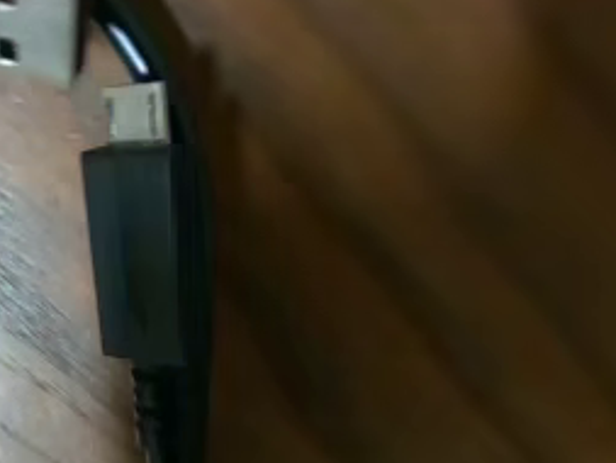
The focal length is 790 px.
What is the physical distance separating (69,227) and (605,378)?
6.3 cm

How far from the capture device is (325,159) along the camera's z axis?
8.4 centimetres

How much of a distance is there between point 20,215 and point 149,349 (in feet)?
0.06

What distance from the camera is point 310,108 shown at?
8.2 cm

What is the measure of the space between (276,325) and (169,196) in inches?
0.85

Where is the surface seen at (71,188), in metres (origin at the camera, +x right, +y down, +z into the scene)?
(-0.025, -0.005, 0.080)

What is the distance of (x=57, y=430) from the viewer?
0.09 meters

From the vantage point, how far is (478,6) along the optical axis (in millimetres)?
83

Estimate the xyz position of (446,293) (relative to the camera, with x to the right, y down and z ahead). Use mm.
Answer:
(15, 7, 90)

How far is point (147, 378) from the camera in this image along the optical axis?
0.08 m

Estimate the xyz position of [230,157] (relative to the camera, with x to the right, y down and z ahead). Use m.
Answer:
(-0.008, -0.008, 0.082)

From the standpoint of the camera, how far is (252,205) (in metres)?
0.08

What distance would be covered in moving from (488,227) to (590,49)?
20 millimetres

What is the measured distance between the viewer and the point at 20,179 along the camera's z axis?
0.08 meters

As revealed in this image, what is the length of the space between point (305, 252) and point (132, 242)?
0.02 m

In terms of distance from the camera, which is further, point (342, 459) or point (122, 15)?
point (342, 459)

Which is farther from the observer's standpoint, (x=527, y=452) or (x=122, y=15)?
(x=527, y=452)

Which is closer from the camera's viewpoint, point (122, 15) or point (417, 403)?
point (122, 15)

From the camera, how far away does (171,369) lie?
0.08 meters

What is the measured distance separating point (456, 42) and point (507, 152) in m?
0.01

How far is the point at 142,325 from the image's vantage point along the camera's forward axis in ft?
0.26
